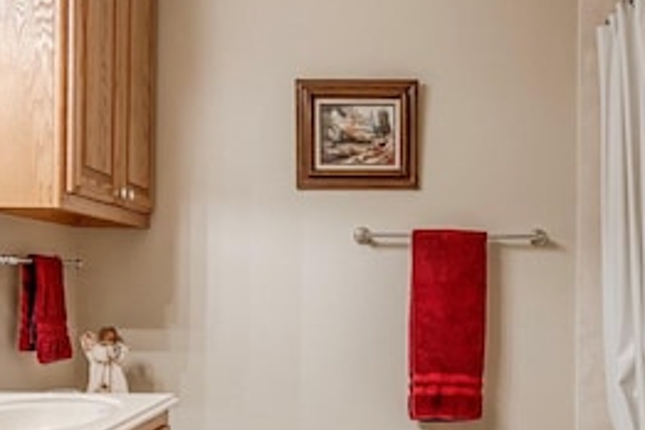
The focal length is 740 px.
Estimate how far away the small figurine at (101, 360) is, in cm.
242.2
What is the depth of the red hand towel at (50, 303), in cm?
217.0
